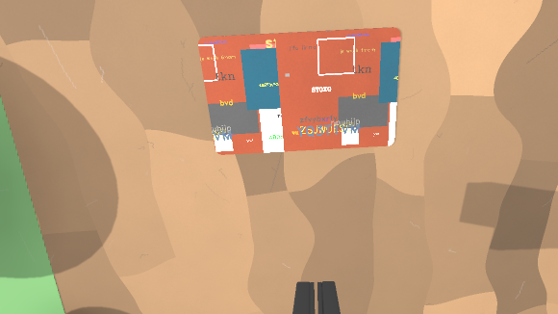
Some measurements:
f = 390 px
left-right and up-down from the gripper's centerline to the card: 6 mm left and 44 mm up
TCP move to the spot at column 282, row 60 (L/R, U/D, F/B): 14 mm left, 57 mm up and 85 mm forward
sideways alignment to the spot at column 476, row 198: 86 mm right
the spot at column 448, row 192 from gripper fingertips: 112 mm
